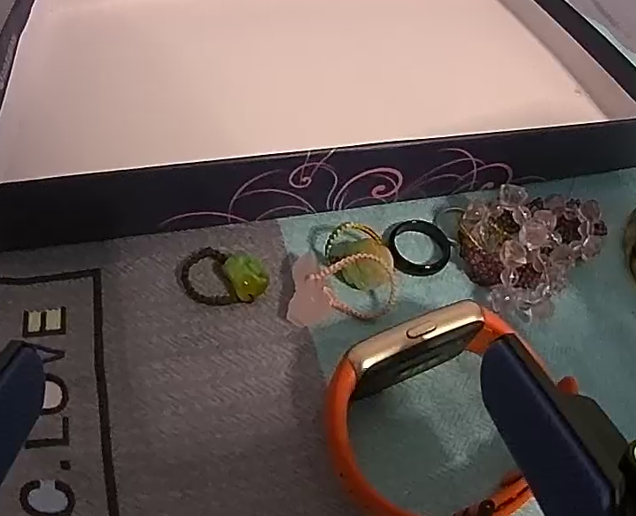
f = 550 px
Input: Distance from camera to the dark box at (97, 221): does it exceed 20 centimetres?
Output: No.
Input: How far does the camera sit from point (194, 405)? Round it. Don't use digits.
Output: Fifteen centimetres.
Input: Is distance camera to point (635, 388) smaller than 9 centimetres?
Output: No.
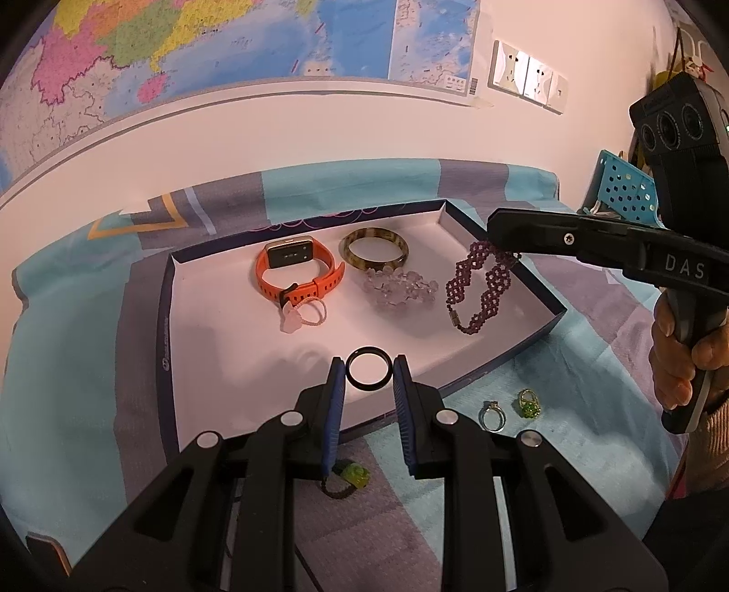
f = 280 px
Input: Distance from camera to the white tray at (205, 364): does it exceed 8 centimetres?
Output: Yes.
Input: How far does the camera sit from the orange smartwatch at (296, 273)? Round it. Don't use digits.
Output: Twenty-four centimetres.
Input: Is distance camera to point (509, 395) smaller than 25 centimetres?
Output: Yes.
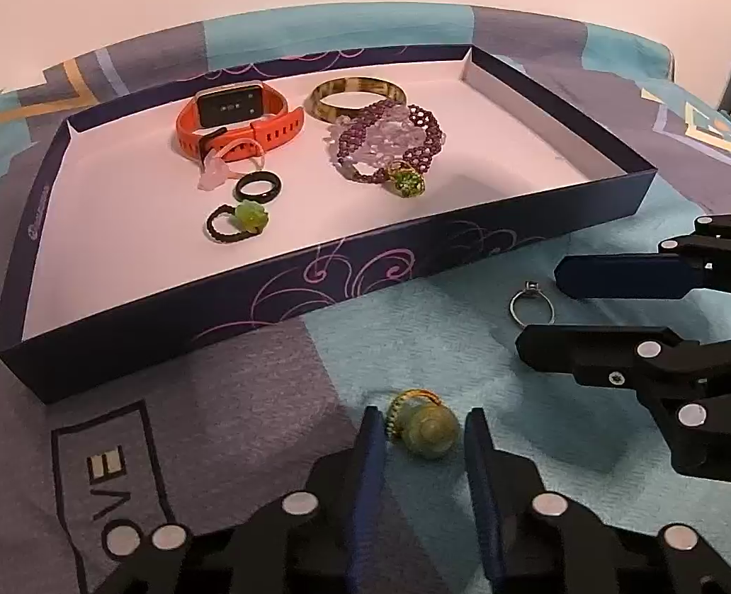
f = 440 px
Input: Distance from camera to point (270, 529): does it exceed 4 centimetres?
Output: Yes.
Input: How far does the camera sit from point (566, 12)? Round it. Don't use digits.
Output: Forty centimetres.
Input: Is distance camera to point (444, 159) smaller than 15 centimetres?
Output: No.
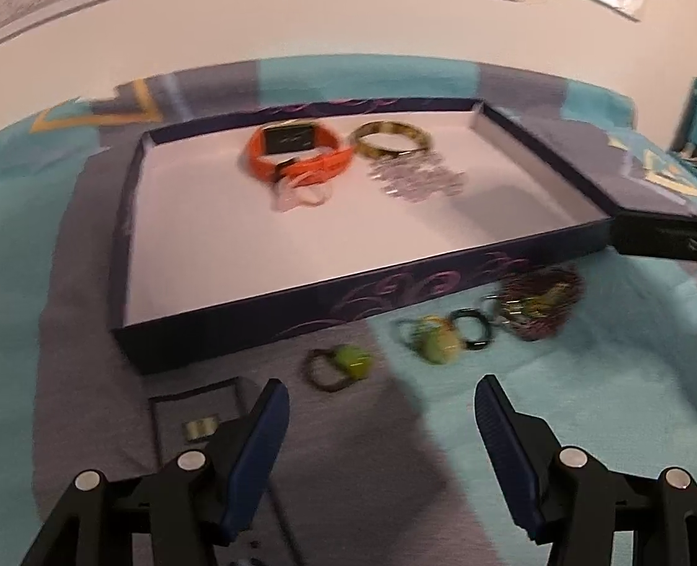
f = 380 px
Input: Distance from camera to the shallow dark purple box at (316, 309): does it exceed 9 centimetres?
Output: Yes.
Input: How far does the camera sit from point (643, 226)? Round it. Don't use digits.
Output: Twelve centimetres.
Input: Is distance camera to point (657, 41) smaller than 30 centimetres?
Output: No.
